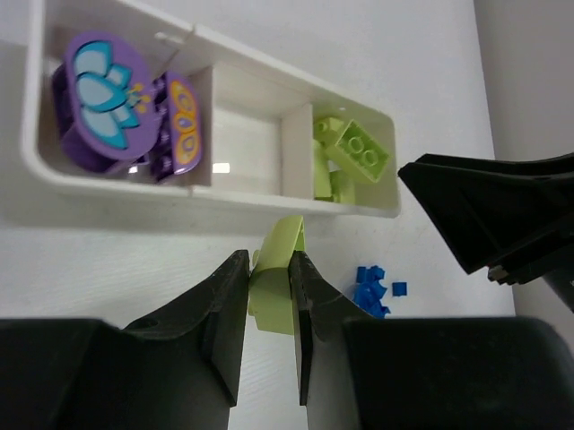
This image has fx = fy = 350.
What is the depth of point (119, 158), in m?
0.164
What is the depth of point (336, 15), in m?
0.378
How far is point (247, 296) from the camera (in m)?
0.140
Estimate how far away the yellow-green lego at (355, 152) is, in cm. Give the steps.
Actual span ≈ 7.1 cm
Edges: (321, 118), (380, 177)
Span in pixels = √((380 − 321)² + (177 − 118)²) = 83 px
Distance = focal length × actual span / span in pixels = 350 × 7.1 / 83 = 29.9 cm
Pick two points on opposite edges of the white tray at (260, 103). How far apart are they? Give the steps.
Actual span ≈ 9.9 cm
Edges: (207, 203), (221, 35)
Span in pixels = √((221 − 207)² + (203 − 35)²) = 169 px
